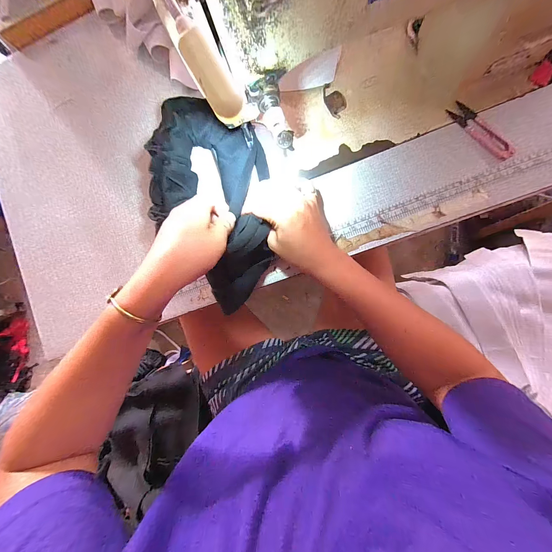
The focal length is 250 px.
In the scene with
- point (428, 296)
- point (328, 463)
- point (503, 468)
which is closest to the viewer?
point (503, 468)

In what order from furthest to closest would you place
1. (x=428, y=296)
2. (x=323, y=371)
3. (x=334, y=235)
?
1. (x=428, y=296)
2. (x=323, y=371)
3. (x=334, y=235)

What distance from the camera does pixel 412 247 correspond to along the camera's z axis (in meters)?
1.044

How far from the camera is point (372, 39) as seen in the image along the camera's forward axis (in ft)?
1.144

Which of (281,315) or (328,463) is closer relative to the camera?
(328,463)

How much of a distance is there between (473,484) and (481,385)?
11.2cm

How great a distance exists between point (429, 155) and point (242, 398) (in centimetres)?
45.1

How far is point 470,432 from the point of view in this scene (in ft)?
0.733

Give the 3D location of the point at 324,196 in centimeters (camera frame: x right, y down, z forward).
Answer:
(7.1, -11.7, 36.2)

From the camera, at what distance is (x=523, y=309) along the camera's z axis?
1.640ft

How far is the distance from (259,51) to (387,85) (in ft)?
0.818

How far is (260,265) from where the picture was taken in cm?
34.4

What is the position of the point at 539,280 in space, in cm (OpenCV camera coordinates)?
(53.8, 1.0, 50.1)

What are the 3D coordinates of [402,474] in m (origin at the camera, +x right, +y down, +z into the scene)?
(0.107, 0.168, 0.208)

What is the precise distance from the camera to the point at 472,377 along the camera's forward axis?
270 millimetres

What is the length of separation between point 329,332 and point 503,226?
81.3 centimetres

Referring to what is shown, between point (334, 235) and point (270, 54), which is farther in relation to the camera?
point (334, 235)

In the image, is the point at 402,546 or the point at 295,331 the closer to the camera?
the point at 402,546

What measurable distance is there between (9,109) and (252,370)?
25.16 inches

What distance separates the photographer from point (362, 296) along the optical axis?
30.8 cm

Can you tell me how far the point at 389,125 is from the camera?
354mm

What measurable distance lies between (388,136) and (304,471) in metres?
0.424

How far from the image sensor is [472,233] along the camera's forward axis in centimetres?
97.0
